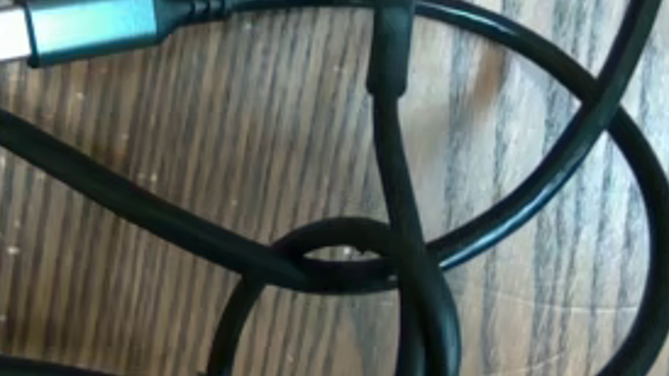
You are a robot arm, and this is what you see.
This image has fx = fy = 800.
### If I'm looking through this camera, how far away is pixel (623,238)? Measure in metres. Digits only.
0.175

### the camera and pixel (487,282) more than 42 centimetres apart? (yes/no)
No.

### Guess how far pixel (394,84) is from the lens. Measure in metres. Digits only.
0.152

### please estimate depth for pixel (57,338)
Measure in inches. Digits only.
6.1

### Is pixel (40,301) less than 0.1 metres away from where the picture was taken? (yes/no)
No.

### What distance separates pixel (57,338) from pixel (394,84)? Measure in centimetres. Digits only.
8.2

